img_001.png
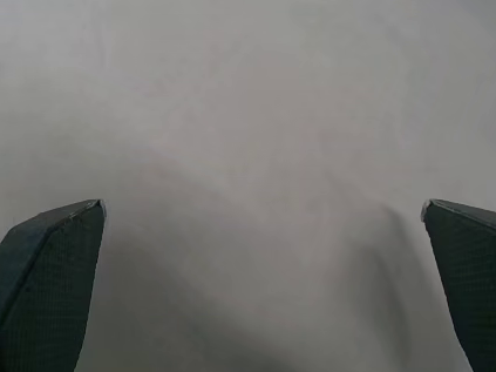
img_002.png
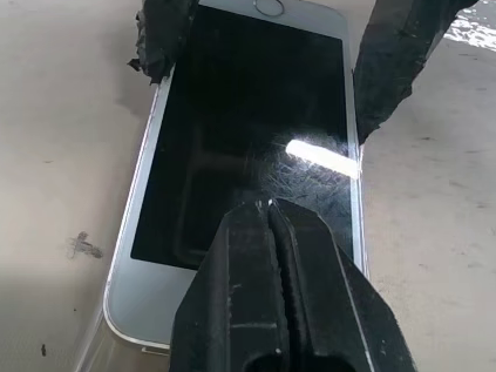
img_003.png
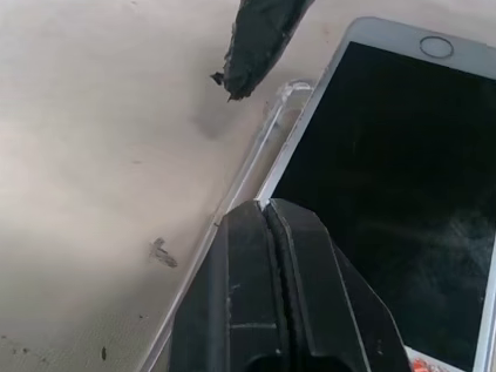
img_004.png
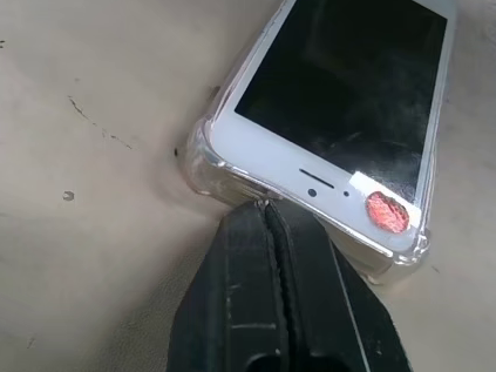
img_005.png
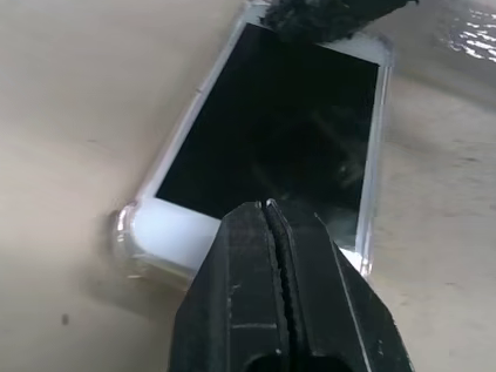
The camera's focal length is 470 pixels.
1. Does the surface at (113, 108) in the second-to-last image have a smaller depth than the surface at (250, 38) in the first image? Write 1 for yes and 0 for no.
1
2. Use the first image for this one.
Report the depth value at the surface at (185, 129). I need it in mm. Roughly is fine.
125 millimeters
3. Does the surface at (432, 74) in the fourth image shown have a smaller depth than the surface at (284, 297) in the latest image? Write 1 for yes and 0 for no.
0
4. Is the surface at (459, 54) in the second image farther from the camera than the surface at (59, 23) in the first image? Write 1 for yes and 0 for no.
1
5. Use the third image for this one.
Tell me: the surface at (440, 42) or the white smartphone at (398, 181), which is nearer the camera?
The white smartphone at (398, 181)
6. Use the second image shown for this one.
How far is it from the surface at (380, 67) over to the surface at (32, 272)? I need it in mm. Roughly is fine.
97 millimeters
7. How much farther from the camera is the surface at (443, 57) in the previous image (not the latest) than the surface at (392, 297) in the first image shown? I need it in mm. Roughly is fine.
50 millimeters
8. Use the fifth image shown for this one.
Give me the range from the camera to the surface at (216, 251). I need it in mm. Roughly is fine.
75 millimeters
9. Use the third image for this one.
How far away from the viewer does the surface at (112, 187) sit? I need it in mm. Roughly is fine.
104 millimeters
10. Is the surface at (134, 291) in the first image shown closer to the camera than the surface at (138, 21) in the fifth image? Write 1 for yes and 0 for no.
1
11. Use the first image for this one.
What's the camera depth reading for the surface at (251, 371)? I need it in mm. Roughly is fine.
95 millimeters
